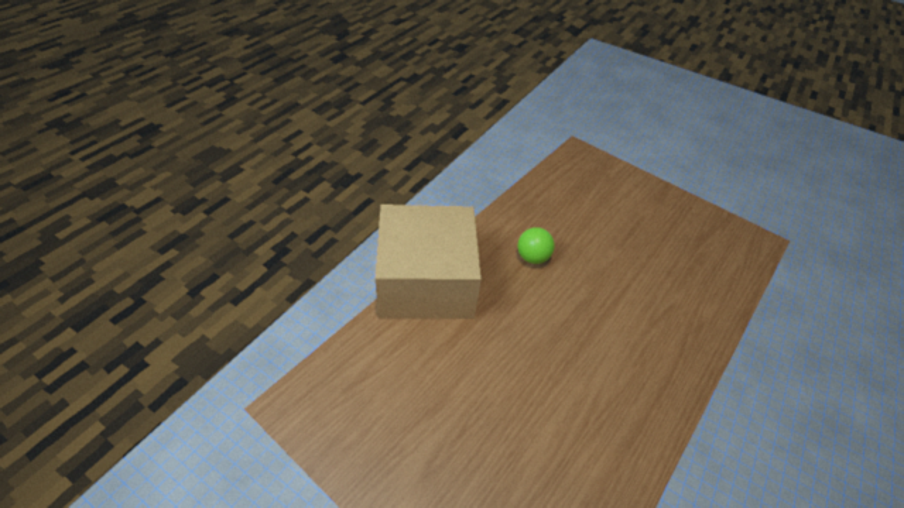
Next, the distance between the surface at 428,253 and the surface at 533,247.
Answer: 13 cm
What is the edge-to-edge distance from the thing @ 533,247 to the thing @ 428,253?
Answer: 6 cm
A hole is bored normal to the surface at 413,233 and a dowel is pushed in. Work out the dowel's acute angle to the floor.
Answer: 90 deg
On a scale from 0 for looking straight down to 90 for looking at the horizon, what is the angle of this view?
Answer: 42 deg
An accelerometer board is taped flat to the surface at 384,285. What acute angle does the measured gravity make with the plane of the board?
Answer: 1 deg
